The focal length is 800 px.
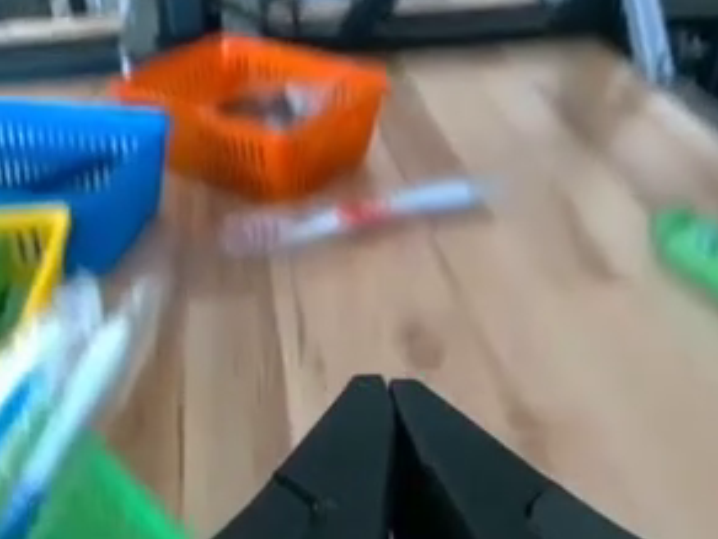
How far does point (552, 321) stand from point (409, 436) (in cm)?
30.2

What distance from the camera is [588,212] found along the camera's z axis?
0.458 m

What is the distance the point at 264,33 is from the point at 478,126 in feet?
0.747

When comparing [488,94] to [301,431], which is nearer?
[301,431]

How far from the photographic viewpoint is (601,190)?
1.577ft

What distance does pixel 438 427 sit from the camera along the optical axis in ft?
0.284

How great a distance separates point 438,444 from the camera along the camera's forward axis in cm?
8.2

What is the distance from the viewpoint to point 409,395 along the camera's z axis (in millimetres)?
98

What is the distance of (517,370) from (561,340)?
3.0cm

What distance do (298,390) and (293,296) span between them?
69 mm

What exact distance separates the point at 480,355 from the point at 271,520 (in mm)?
297

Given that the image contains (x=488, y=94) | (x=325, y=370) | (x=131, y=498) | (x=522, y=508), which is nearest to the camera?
(x=522, y=508)

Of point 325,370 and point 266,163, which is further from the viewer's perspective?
point 266,163

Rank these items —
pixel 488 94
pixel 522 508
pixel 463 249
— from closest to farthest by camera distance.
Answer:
1. pixel 522 508
2. pixel 463 249
3. pixel 488 94

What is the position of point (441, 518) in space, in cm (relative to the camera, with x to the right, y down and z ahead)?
(0.7, 2.3, 7.3)

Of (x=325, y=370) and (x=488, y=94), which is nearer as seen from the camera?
(x=325, y=370)

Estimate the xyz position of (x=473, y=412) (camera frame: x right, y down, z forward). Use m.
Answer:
(0.046, 0.058, 0.327)

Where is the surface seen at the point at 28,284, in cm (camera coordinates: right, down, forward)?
(-15.1, 0.7, 35.5)

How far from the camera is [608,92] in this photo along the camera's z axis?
0.608 meters

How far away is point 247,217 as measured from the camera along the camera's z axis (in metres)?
0.457

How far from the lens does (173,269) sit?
1.362 ft

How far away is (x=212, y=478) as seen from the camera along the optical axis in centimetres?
29.6

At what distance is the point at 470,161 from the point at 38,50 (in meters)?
0.404
